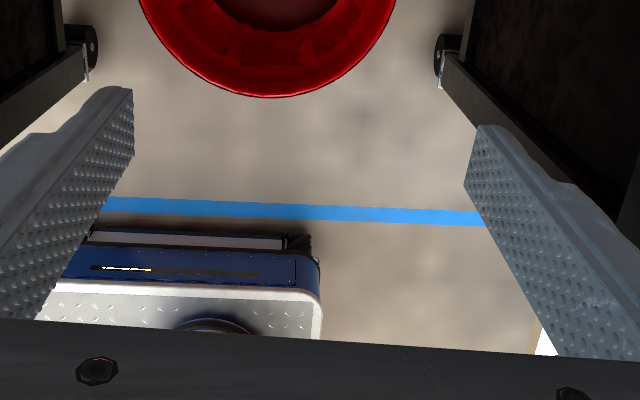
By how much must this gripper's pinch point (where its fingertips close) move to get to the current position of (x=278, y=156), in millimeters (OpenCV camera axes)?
(-80, -68, 1023)

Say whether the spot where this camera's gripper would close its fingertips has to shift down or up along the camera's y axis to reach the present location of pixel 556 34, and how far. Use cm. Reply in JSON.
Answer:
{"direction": "up", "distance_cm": 16.5}

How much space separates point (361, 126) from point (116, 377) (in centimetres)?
115.6

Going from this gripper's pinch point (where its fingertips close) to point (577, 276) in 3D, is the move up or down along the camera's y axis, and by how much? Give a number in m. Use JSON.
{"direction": "down", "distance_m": 0.038}

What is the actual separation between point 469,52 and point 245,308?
1.890 ft

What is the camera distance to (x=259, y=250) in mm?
1172

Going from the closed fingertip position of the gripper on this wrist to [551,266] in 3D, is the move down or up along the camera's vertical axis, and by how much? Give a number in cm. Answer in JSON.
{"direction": "down", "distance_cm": 3.7}

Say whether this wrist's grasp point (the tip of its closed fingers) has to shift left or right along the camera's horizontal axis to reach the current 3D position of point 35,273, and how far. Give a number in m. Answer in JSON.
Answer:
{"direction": "left", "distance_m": 0.054}

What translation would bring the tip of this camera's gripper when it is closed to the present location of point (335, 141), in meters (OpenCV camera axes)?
(0.036, -0.098, 1.013)

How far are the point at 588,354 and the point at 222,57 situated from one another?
78.1cm

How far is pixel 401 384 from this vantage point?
0.074 m

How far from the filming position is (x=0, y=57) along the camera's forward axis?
30.64 inches

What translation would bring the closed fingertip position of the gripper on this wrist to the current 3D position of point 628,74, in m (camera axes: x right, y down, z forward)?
(0.278, -0.090, 0.325)

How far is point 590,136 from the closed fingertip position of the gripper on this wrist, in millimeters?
472

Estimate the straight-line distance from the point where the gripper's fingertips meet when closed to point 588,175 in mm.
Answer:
446

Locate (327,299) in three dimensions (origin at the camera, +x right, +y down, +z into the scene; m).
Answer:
(0.017, 0.230, 1.391)

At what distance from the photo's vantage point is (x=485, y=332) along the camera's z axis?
145.2 cm

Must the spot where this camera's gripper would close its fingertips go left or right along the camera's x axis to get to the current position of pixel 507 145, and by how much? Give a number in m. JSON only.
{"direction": "right", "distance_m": 0.064}

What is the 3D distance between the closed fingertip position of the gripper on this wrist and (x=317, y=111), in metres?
0.996

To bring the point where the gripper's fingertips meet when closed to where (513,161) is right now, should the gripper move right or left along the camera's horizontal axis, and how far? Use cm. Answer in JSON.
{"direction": "right", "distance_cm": 6.2}
